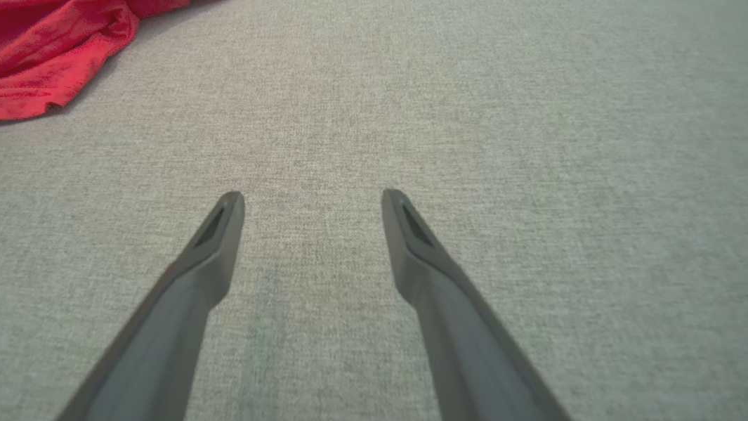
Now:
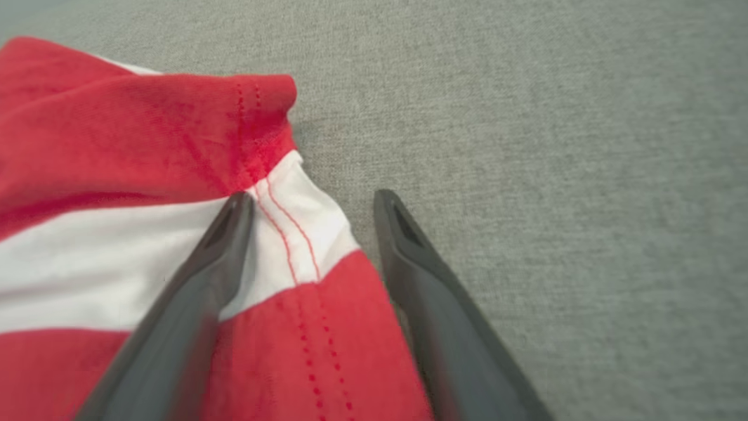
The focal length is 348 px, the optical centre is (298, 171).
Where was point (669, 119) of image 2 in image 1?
[475, 79]
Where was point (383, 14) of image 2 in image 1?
[334, 19]
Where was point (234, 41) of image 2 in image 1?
[234, 24]
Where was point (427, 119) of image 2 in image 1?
[350, 72]
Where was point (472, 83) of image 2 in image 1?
[378, 57]
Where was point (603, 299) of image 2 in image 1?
[421, 147]
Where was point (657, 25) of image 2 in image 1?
[486, 38]
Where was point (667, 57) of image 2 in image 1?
[485, 53]
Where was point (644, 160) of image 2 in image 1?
[456, 95]
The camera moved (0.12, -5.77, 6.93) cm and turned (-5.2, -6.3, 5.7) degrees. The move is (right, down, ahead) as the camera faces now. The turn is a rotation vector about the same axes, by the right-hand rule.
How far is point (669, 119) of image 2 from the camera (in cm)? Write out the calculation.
Match in image 1: (475, 79)
Lens distortion: too large to triangulate
Depth ≈ 9.1 cm
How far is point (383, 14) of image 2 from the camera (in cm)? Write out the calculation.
Match in image 1: (334, 19)
Lens distortion: small
Without the rotation = (334, 19) rotated by (5.2, 6.3, -5.7) degrees = (358, -28)
Disparity in y = -28 − 14 = -42 px
Pixels from centre = -28 − 171 = -199 px
Depth = (focal length × move down − pixels from centre × move ahead) / disparity = (348 × (-5.77) − (-199) × 6.93) / (-42) = (-2007.96 − (-1379.07)) / (-42) = -628.89 / (-42) = 15.0 cm
